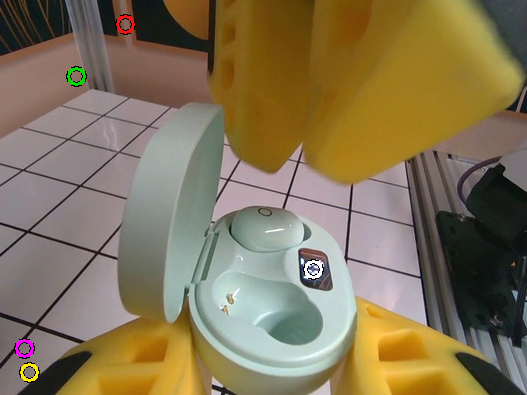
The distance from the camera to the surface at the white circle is eight centimetres.
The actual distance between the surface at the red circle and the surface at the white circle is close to seventy-seven centimetres.
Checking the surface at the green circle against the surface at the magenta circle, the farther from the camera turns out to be the surface at the green circle.
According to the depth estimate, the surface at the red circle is sixty-eight centimetres from the camera.
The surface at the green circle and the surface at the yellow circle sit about sixty-three centimetres from each other.
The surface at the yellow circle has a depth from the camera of twenty-nine centimetres.
